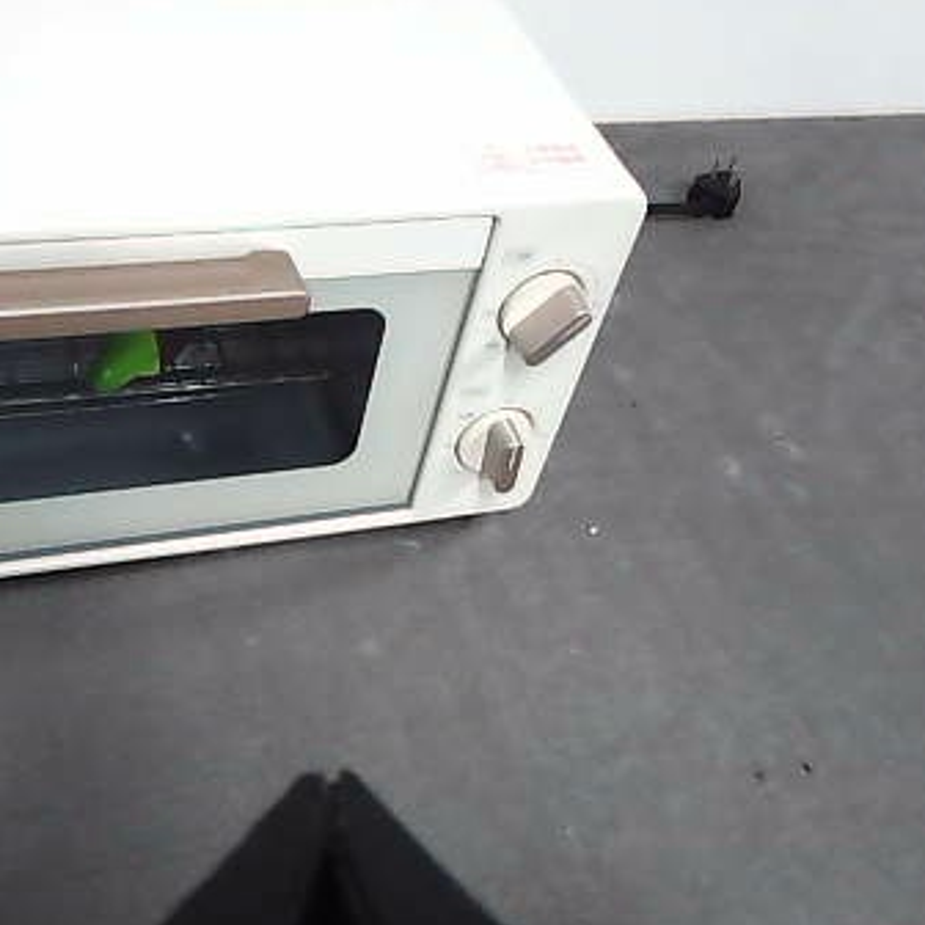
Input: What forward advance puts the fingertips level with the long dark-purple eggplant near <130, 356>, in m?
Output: 0.381
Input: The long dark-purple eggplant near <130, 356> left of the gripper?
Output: Yes.
